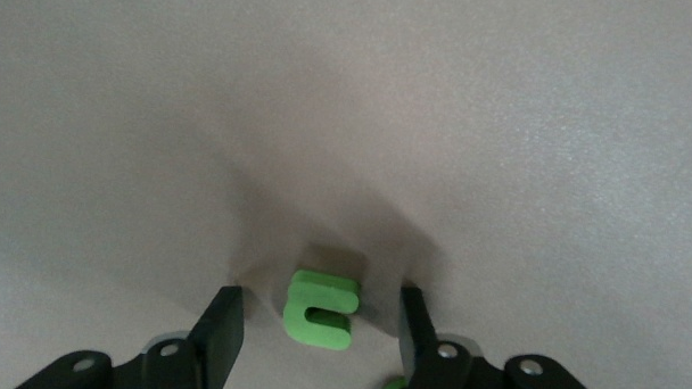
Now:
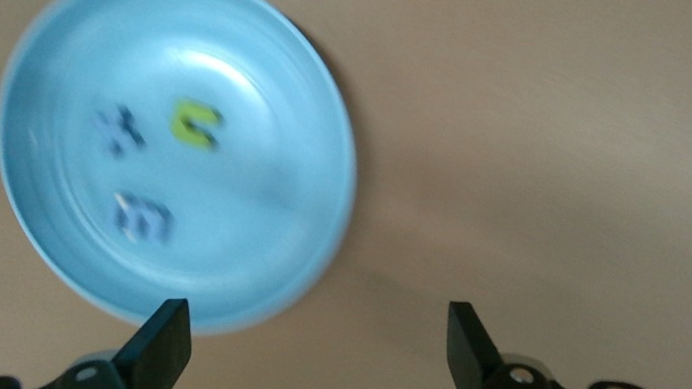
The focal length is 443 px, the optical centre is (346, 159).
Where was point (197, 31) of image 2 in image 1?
out of view
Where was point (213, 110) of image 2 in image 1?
out of view
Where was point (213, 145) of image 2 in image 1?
out of view
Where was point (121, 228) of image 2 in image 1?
out of view
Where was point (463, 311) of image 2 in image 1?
on the gripper
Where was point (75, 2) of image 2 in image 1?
out of view
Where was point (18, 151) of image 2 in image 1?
out of view
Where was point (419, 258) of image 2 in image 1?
out of view
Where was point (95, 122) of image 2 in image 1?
out of view
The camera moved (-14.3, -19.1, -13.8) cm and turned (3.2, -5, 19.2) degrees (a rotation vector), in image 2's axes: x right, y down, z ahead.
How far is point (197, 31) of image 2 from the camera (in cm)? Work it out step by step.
Match in image 1: out of view, so can't triangulate
Depth ≈ 24.3 cm
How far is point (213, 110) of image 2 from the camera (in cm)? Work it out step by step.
Match in image 1: out of view, so can't triangulate
Depth ≈ 24.9 cm
